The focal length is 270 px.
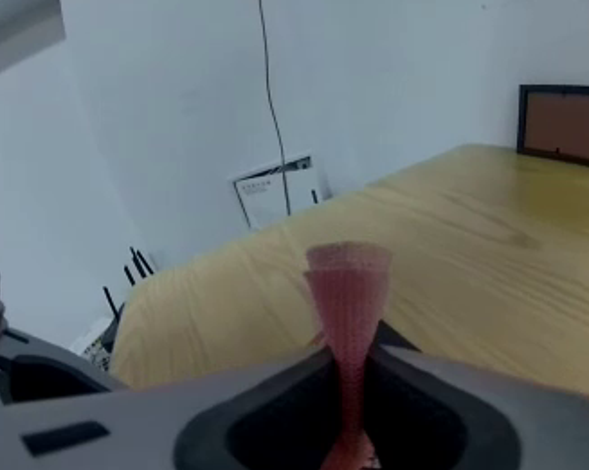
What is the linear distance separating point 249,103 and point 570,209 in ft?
2.809

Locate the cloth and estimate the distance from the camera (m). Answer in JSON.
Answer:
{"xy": [346, 285], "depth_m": 0.100}

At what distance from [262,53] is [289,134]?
279 mm

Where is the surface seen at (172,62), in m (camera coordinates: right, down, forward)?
(-0.381, -0.496, 0.707)

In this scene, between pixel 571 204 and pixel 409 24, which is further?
pixel 409 24

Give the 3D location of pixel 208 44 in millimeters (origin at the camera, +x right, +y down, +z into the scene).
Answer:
(-282, -561, 712)

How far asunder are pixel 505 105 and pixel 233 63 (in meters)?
0.756

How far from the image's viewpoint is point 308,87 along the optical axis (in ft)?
2.778

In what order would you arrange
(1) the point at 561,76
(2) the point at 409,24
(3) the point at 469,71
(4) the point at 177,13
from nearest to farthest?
1. (1) the point at 561,76
2. (3) the point at 469,71
3. (2) the point at 409,24
4. (4) the point at 177,13

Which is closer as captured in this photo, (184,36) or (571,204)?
(571,204)

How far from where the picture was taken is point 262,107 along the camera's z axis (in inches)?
32.78

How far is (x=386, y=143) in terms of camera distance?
2.119 feet

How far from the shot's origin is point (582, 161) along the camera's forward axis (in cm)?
23.2

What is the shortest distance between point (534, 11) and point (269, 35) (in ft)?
2.476

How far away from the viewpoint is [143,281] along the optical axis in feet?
1.056

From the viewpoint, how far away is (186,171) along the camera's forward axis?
842 mm

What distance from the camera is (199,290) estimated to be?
0.268 m

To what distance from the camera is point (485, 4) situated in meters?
0.268
